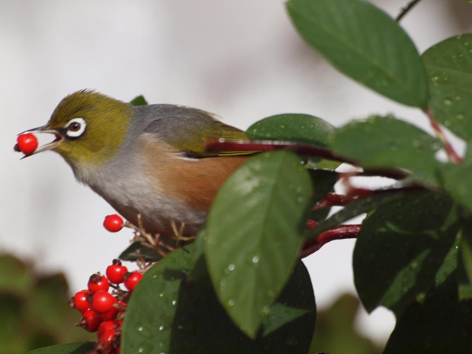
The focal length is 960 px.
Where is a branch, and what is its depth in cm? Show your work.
Position in the image: (296, 149)
Endpoints: (207, 139), (406, 174)
Apparent span = sqrt((406 - 207)^2 + (174 - 139)^2) = 202 px
True span: about 5.8 cm
Distance from the camera = focal length * true span / apparent span = 960 * 5.8 / 202 = 27.6 cm
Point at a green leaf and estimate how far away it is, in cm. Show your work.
Position in the image: (257, 234)
Endpoints: (236, 323), (280, 150)
Apparent span = sqrt((280 - 236)^2 + (323 - 150)^2) = 179 px
True span: about 4.7 cm
Distance from the camera = focal length * true span / apparent span = 960 * 4.7 / 179 = 25.2 cm
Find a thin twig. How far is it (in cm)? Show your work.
Position in the image: (330, 237)
Endpoints: (300, 253), (361, 225)
Apparent span = sqrt((361 - 300)^2 + (253 - 225)^2) = 67 px
True span: about 2.2 cm
Distance from the camera = focal length * true span / apparent span = 960 * 2.2 / 67 = 31.5 cm
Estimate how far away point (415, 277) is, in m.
0.286
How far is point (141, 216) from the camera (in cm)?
44.7
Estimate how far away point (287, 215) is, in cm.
25.4
